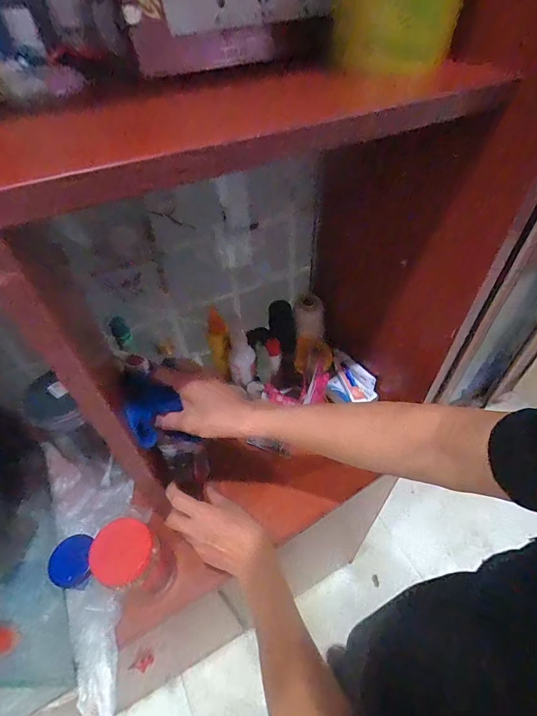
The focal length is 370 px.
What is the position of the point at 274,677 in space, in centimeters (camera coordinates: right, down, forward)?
(0.5, 27.2, 31.6)

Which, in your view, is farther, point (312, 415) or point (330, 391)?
point (330, 391)

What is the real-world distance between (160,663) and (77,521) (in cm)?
78.3

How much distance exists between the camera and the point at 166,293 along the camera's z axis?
1.927 ft

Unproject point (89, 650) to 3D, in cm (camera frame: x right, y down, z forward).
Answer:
(-21.4, 35.0, 44.4)

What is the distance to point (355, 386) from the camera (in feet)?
2.112

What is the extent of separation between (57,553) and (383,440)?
44.3 centimetres

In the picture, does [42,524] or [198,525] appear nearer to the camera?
[198,525]

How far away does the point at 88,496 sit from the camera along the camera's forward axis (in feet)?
1.972

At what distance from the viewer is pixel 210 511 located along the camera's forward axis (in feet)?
1.494

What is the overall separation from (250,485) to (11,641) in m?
0.321

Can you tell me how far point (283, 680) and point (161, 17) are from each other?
54.4 cm

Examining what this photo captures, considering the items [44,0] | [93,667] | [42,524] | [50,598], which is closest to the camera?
[44,0]

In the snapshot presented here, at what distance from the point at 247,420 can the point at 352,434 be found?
0.117 meters

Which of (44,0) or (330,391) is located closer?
(44,0)

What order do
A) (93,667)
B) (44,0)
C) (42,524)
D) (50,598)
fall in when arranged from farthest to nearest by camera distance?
(42,524) → (50,598) → (93,667) → (44,0)

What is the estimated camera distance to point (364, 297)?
0.621 metres

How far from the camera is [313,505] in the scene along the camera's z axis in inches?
22.89

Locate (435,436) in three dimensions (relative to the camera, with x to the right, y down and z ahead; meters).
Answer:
(0.164, 0.077, 0.363)

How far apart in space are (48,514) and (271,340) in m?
0.440

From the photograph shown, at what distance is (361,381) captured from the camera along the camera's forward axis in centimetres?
64.2

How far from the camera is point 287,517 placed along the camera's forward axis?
0.571 m

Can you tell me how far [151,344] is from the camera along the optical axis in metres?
0.595
